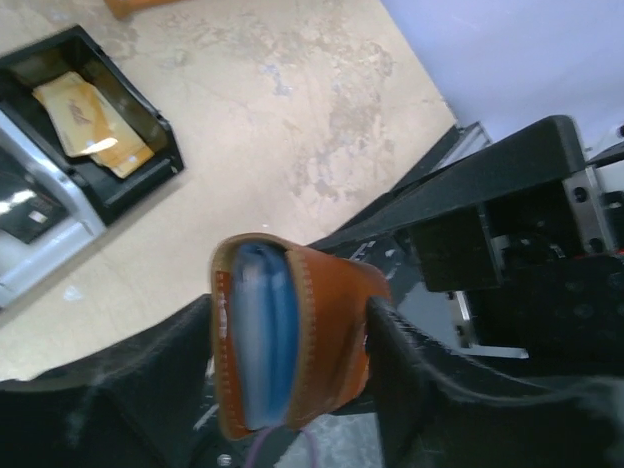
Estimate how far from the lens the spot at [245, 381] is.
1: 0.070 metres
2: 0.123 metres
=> 2
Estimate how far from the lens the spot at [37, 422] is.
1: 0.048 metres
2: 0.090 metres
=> 1
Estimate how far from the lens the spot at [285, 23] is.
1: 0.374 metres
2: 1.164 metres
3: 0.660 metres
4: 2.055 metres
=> 3
